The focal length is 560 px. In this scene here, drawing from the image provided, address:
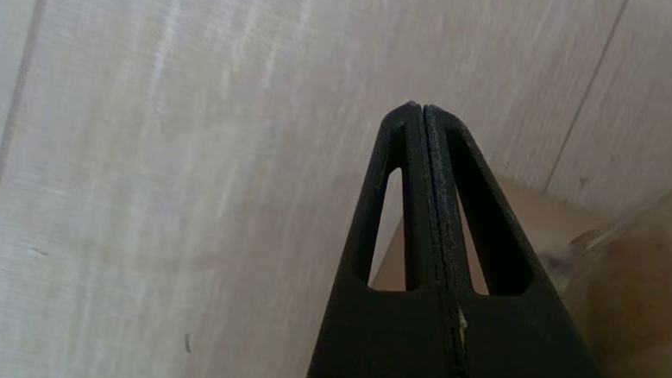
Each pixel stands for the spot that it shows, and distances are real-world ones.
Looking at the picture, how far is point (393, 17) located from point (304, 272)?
119mm

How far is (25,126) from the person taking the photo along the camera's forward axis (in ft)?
0.736

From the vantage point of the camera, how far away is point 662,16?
24.6 centimetres

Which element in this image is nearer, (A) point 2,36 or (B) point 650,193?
(A) point 2,36

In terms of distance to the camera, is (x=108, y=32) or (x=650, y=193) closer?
(x=108, y=32)

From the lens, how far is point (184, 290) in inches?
9.94

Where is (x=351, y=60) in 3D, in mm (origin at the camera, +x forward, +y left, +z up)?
(234, -7, 54)

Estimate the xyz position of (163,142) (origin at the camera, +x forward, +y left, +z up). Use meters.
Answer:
(0.234, 0.071, 0.019)

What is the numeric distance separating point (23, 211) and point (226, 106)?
0.297 feet

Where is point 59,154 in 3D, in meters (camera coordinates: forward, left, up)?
(0.229, 0.109, 0.014)

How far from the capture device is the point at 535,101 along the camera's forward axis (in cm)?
25.2

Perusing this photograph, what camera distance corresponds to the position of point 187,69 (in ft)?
0.744

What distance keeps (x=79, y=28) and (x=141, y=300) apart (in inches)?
4.54

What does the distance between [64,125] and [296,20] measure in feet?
0.331

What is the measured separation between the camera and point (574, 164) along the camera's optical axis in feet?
0.869

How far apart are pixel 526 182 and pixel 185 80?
162 mm

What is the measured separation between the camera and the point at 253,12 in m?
0.223

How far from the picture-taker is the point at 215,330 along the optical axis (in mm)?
260

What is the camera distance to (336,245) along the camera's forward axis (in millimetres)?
259

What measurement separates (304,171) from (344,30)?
0.063m
